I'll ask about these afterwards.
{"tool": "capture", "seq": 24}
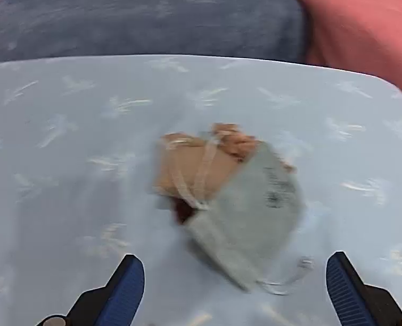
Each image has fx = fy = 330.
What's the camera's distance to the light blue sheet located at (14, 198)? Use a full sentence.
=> The camera sees the light blue sheet located at (14, 198) at a depth of 27.2 cm.
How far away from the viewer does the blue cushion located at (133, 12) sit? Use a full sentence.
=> The depth of the blue cushion located at (133, 12) is 54.8 cm.
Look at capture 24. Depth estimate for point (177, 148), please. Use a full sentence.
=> From where the picture was taken, point (177, 148) is about 26.1 cm away.
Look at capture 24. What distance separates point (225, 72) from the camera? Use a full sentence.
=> In camera coordinates, point (225, 72) has a depth of 40.8 cm.
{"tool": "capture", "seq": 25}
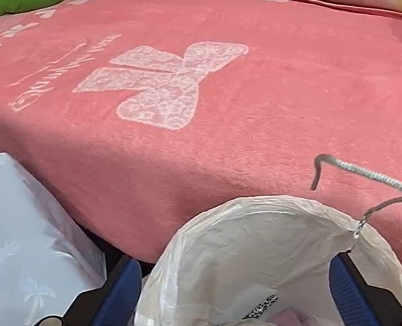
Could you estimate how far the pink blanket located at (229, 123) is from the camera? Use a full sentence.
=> The depth of the pink blanket located at (229, 123) is 40.0 cm.
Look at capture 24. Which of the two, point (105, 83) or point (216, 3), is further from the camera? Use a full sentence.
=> Between point (105, 83) and point (216, 3), the object deeper in the scene is point (216, 3).
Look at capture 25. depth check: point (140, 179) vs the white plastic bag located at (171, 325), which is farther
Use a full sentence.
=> From the camera's viewpoint, the farther of point (140, 179) and the white plastic bag located at (171, 325) is point (140, 179).
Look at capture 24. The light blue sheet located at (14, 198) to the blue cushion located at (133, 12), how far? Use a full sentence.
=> Between the light blue sheet located at (14, 198) and the blue cushion located at (133, 12), the distance is 41.6 cm.
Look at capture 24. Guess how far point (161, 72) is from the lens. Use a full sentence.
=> The camera sees point (161, 72) at a depth of 40.2 cm.
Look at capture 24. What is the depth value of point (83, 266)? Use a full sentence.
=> Point (83, 266) lies at roughly 23.5 cm from the camera.
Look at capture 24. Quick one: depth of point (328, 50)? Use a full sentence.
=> From the lens, point (328, 50) is about 62.6 cm away.
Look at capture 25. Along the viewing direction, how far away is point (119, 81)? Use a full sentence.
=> The z-distance from the camera to point (119, 81) is 48.6 cm.
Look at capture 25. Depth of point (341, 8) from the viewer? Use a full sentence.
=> Point (341, 8) has a depth from the camera of 73.7 cm.
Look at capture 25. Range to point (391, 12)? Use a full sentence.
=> Measured from the camera, point (391, 12) is 69.0 cm away.
